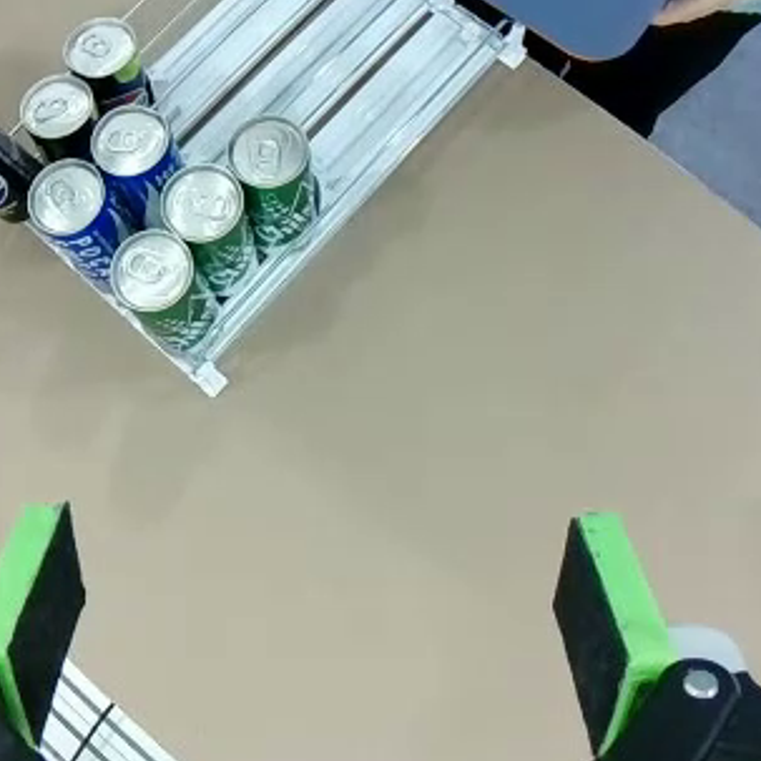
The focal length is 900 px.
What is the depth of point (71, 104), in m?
0.596
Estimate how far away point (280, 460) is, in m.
0.639
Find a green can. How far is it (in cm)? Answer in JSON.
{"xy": [159, 282], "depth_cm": 53.8}
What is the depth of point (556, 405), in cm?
63.7
